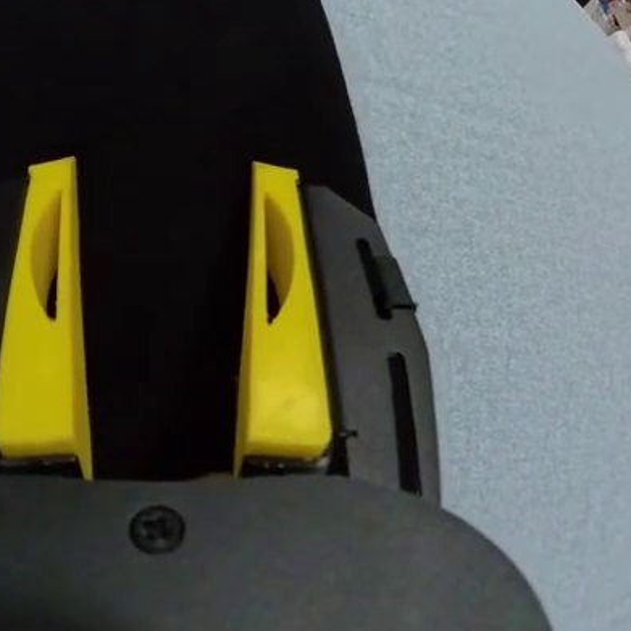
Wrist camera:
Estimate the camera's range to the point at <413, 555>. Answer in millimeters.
Approximately 58 millimeters.

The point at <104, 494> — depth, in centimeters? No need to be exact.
Approximately 5 centimeters.

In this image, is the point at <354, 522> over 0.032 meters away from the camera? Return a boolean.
True

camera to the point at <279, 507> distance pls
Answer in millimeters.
Approximately 58 millimeters.

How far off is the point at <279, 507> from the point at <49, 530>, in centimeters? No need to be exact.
Approximately 3 centimeters.

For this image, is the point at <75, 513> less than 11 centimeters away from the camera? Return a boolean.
True

